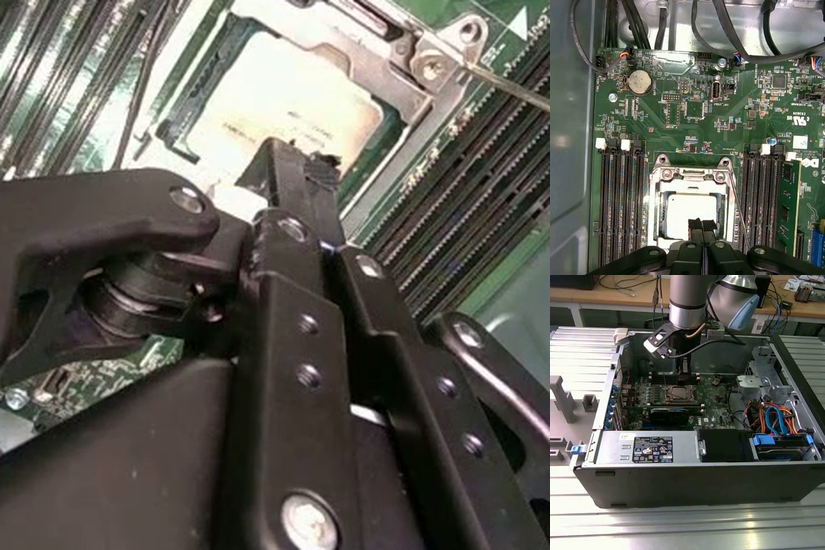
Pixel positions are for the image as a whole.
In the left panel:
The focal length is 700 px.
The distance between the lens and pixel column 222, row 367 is 0.088 m.
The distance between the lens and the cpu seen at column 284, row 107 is 0.183 m.
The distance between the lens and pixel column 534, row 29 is 0.182 m.
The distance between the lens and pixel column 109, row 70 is 0.181 m.
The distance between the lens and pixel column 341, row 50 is 0.176 m.
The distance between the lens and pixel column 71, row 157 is 0.194 m.
